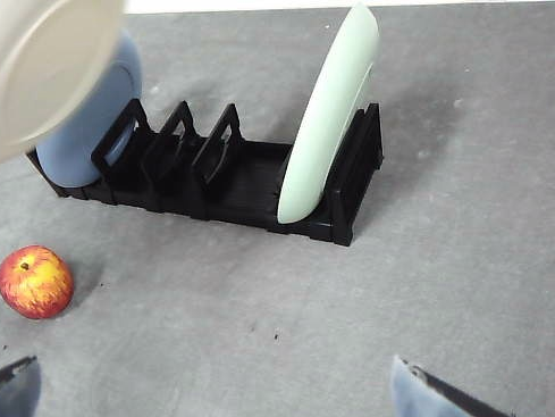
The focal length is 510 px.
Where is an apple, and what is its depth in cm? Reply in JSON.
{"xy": [33, 281], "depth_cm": 51.5}
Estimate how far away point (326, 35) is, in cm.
71.1
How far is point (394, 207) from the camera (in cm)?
51.2
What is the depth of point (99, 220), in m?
0.63
